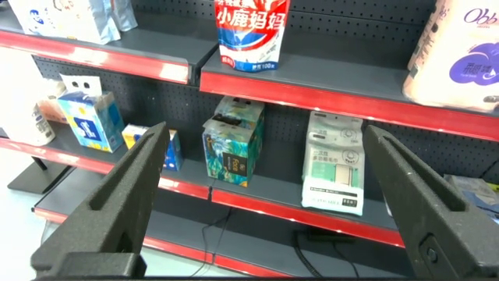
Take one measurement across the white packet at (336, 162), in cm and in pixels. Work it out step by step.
Actual size ≈ 17.6 cm
Edges: (304, 159), (364, 166)
Size in the image = √((364 - 304)² + (166 - 159)²) = 60 px
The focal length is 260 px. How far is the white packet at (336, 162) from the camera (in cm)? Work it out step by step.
Distance from the camera = focal length · actual size / size in the image = 260 · 17.6 / 60 = 76.3 cm
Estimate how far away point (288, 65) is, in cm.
55.3
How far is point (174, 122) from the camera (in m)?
0.982
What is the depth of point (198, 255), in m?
0.966
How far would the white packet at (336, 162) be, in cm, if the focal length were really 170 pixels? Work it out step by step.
Distance from the camera = focal length · actual size / size in the image = 170 · 17.6 / 60 = 49.9 cm
